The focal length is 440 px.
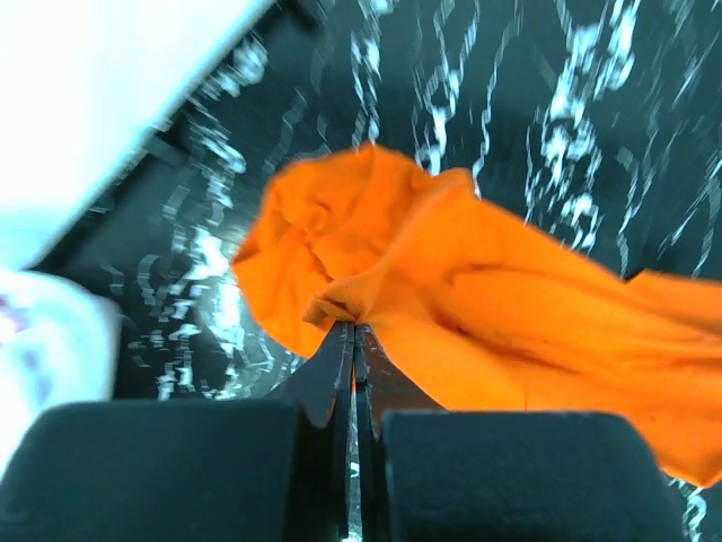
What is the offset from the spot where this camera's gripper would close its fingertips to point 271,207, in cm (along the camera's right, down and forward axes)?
(-6.3, -6.7, 16.3)

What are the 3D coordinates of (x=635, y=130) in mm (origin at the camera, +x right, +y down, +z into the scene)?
(223, -118, 356)

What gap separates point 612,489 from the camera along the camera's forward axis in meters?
0.031

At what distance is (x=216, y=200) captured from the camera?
0.339 meters

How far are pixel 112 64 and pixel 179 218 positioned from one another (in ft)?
0.366

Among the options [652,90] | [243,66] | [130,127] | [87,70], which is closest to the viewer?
[87,70]

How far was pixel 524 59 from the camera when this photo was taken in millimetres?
340

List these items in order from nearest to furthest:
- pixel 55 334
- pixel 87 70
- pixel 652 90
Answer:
pixel 55 334
pixel 87 70
pixel 652 90

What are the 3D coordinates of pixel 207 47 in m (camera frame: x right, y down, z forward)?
(-0.105, -0.153, 0.294)

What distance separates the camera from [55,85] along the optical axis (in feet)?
0.849

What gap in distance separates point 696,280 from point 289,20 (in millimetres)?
400

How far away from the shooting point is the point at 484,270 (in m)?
0.345

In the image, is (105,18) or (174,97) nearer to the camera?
(105,18)

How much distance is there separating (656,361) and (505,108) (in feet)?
0.773

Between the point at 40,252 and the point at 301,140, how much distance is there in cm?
20.5

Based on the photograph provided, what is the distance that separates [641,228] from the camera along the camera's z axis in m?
0.369

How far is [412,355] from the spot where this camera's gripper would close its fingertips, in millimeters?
152

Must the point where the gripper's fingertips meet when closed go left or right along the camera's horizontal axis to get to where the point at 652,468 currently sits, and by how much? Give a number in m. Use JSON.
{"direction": "right", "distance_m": 0.023}

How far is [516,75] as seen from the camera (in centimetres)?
34.2

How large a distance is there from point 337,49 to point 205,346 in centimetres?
25.3

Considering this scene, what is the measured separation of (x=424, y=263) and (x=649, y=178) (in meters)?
0.208

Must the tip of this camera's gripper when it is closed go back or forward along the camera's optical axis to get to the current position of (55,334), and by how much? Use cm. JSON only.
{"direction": "forward", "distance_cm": 8.8}

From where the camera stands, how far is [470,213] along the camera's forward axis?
0.341m

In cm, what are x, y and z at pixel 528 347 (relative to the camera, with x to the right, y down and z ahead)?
(13.0, 5.6, 34.4)

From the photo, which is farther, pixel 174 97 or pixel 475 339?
pixel 475 339

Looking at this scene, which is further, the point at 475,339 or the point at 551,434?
the point at 475,339

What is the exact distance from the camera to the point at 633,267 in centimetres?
37.4
